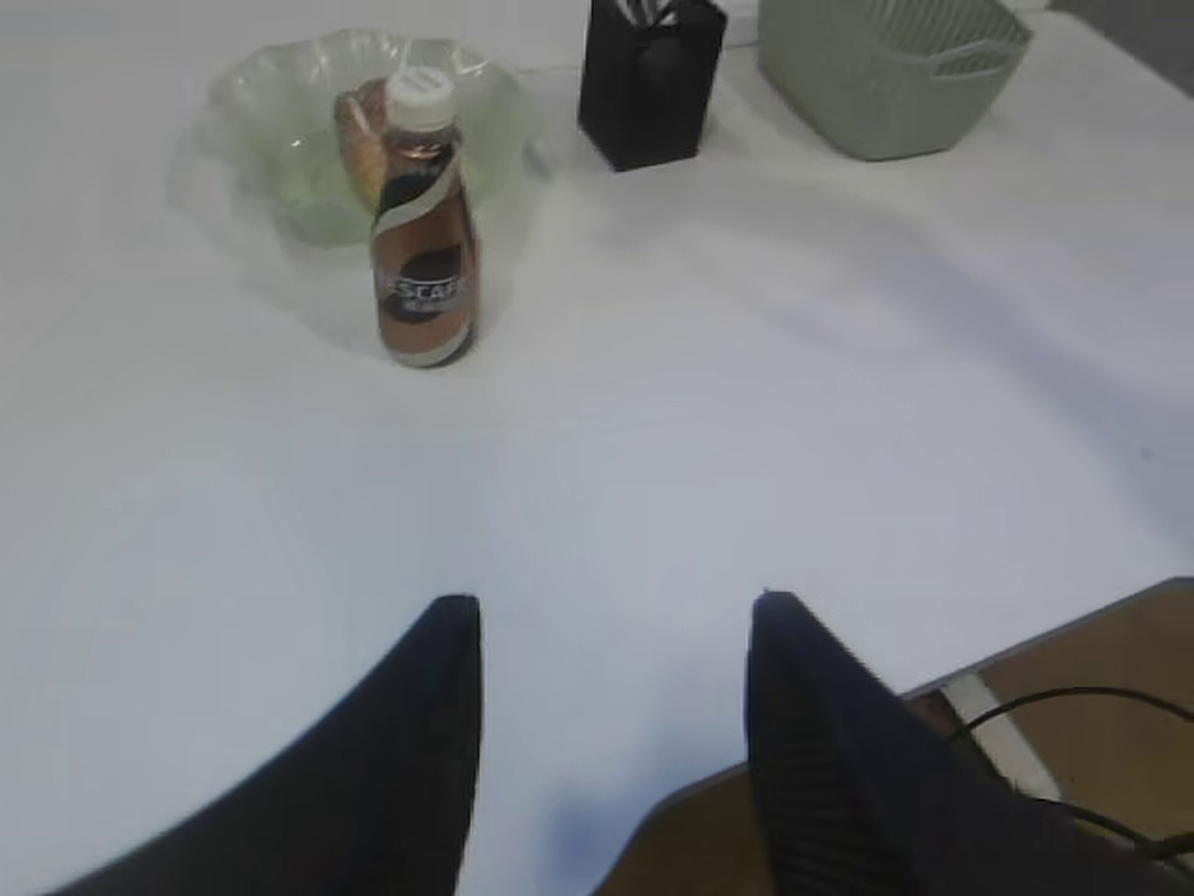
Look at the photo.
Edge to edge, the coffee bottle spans 4.7 cm.
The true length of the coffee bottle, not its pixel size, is 16.3 cm.
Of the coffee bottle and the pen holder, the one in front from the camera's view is the coffee bottle.
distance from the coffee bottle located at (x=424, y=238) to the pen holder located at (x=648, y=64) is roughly 25.2 cm
